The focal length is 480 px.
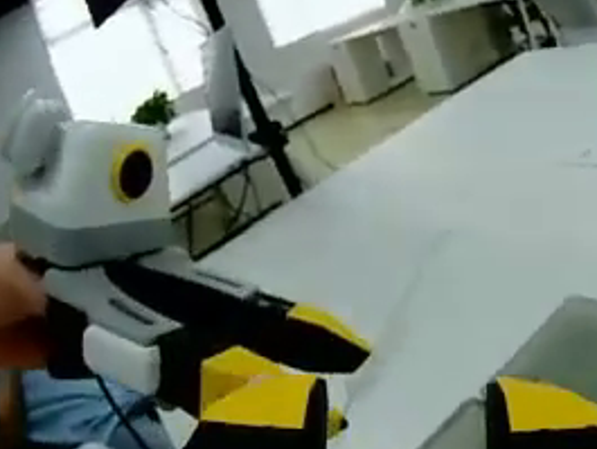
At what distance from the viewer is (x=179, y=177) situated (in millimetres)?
1008

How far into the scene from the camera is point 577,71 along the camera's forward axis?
32.68 inches

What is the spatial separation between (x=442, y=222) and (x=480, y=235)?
0.073m

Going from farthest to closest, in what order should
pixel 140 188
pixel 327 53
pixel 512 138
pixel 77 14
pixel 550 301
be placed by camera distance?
pixel 327 53 > pixel 77 14 > pixel 512 138 > pixel 550 301 > pixel 140 188

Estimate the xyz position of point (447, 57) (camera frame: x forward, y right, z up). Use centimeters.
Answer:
(376.9, 125.0, 143.5)

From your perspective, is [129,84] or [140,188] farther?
[129,84]

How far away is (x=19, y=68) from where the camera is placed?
425.0 cm

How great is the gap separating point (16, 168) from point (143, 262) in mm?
79

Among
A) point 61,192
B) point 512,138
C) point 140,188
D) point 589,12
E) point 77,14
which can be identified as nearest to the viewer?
point 61,192

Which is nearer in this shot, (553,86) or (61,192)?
(61,192)

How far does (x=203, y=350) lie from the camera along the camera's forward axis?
0.167 m

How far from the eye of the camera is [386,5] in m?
5.439

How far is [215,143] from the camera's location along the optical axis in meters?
1.144

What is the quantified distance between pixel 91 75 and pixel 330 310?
4.849 metres

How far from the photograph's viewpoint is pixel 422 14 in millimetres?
3594

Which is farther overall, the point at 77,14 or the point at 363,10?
the point at 363,10

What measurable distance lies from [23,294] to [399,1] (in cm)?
615.5

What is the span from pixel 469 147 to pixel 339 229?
10.29 inches

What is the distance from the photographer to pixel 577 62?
2.901 feet

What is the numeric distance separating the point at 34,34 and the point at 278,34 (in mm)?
2787

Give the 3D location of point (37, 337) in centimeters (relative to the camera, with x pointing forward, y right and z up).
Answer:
(21.2, -13.5, -5.9)

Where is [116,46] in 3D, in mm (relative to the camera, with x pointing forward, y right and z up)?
(4539, -2008, 1771)

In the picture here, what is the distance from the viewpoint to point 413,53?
3.979 metres
